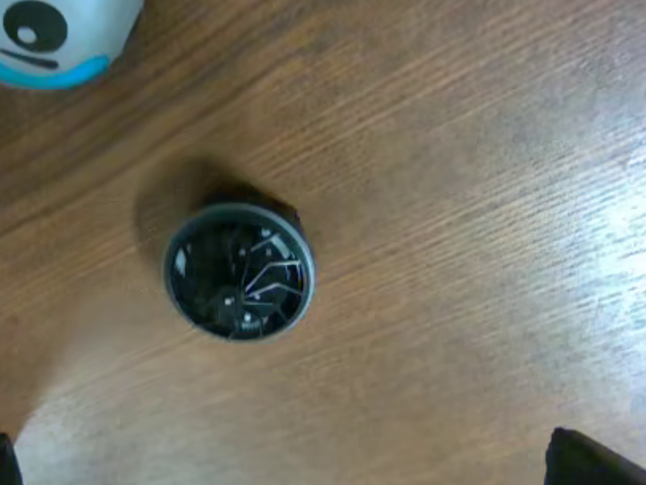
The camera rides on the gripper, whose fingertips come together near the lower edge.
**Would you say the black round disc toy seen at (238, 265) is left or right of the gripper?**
left

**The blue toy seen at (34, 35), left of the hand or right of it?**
left

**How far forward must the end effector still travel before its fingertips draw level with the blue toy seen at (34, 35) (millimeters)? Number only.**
61

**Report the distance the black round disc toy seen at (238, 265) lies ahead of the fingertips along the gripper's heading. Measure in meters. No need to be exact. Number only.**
0.09

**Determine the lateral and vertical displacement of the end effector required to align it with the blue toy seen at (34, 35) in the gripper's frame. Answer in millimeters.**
left 55, up 72

